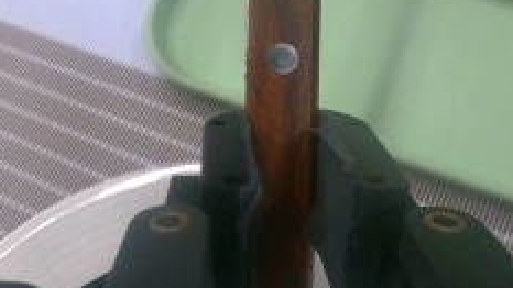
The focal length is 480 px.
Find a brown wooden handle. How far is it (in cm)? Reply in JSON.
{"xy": [276, 284], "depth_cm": 10.4}
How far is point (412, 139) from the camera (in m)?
0.18
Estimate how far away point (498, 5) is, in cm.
19.1
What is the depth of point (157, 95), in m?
0.21
